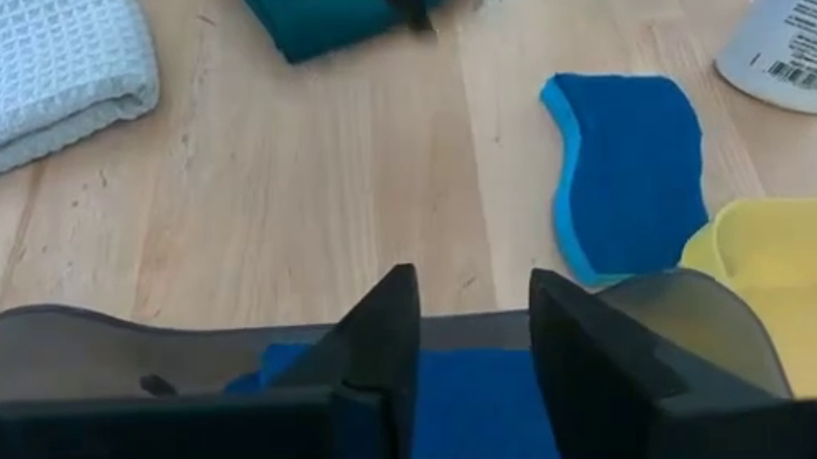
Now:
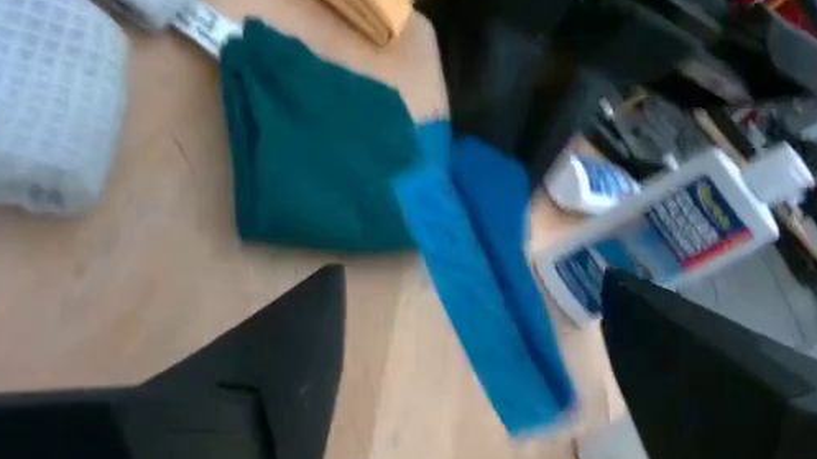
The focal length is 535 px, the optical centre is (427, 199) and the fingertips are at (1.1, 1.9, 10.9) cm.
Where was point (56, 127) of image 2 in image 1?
[97, 52]
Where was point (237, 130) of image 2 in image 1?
out of view
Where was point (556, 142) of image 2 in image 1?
out of view
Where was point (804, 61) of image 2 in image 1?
out of view
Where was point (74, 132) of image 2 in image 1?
[109, 49]
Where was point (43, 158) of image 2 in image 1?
[100, 76]
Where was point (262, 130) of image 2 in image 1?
out of view
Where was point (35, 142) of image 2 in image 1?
[89, 69]
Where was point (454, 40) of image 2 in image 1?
out of view
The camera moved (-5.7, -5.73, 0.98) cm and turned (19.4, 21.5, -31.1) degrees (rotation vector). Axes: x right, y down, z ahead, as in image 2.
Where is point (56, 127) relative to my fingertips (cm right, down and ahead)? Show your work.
Same point in image 1: (97, 52)
Lens distortion: small
With the camera's turn undone = (97, 52) rotated by (-19.4, -21.5, 31.1) degrees = (-86, -27)
Parallax in y = -27 - 127 = -154 px
Pixels from centre = -27 - 199 = -226 px
Depth = (focal length × move down - pixels from centre × move ahead) / parallax = (535 × (-5.73) - (-226) × 0.98) / (-154) = (-3065.55 - (-221.48)) / (-154) = -2844.07 / (-154) = 18.5 cm
Right of the camera ≈ -13.0 cm
Down from the camera ≈ -2.5 cm
From the fingertips = (right, down, depth) - fingertips = (-13.0, -2.5, 18.5) - (1.1, 1.9, 10.9) = (-14.1, -4.4, 7.6) cm
Would the fingertips close on that exact spot? no
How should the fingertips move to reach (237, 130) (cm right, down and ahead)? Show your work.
Same point in image 1: out of view, so can't triangulate
Depth ≈ 24.9 cm
Right of the camera = (x - centre x) × depth / focal length = (237 - 427) × 24.9 / 535 = -8.8 cm
Down from the camera = (y - centre y) × depth / focal length = (130 - 199) × 24.9 / 535 = -3.2 cm
From the fingertips = (right, down, depth) - fingertips = (-8.8, -3.2, 24.9) - (1.1, 1.9, 10.9) = (-9.9, -5.1, 14.0) cm
Would the fingertips close on that exact spot? no
